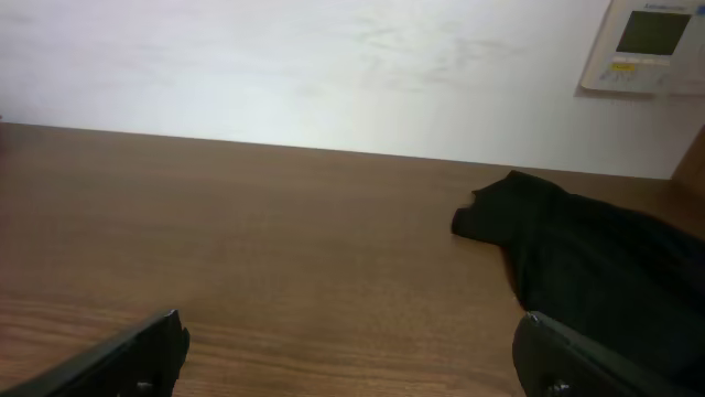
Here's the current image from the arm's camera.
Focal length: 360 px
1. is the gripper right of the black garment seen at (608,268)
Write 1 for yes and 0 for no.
0
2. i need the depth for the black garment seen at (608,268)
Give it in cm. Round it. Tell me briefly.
It's 36 centimetres away.
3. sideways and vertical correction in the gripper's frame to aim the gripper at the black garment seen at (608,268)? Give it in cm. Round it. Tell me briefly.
Move 26 centimetres to the right and 15 centimetres down.
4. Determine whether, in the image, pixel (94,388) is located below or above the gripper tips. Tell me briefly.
Pixel (94,388) appears below the gripper tips in the image.
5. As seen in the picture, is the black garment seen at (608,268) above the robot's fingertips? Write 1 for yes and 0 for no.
1.
